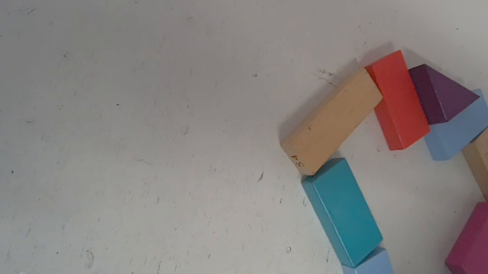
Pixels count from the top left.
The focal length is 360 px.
Does the red block @ <400, 112> measure narrower than 18 mm?
Options: No | Yes
No
Would the gripper, opening to 10 mm, be too small for the tan block @ <317, 137>?
Options: No | Yes
Yes
which direction does the tan block @ <317, 137> need to be dragged to reach the purple triangle @ <443, 94>, right or left?
Options: right | left
right
